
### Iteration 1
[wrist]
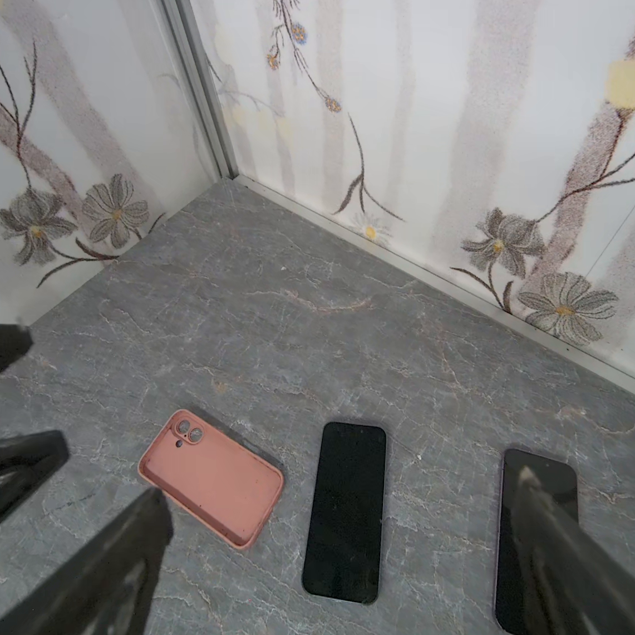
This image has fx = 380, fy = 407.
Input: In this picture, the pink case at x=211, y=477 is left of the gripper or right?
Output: Left.
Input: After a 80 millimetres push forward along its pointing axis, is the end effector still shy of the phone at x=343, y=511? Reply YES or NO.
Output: YES.
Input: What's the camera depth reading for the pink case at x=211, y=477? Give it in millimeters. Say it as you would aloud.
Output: Three hundred ninety-nine millimetres.

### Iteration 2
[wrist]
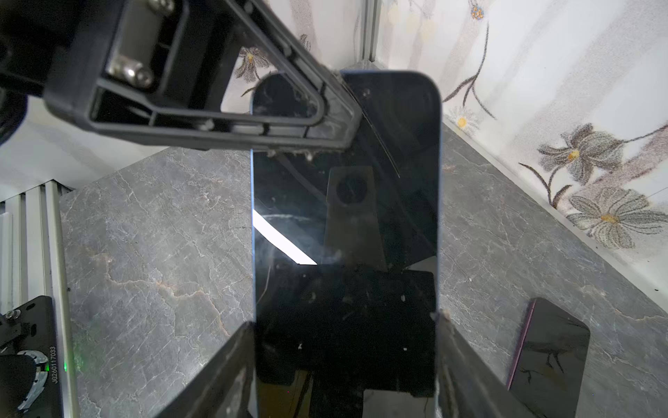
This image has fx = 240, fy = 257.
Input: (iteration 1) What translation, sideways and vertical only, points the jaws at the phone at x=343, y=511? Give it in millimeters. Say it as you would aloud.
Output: Right nine millimetres; down two hundred fifty-seven millimetres.
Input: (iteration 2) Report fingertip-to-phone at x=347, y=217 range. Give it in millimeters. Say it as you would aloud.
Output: Forty-four millimetres.
